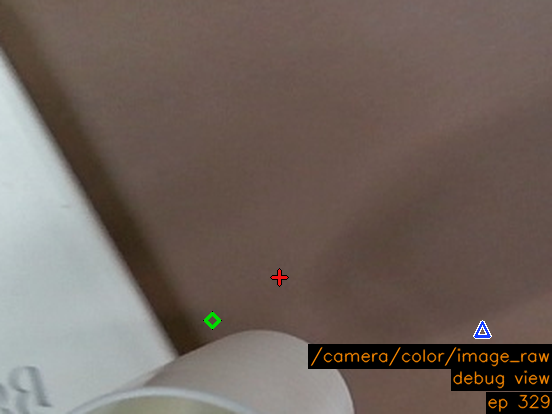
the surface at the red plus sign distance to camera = 11.1 in
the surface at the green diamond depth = 11.4 in
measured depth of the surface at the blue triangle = 11.0 in
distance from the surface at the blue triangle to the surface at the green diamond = 4.5 in
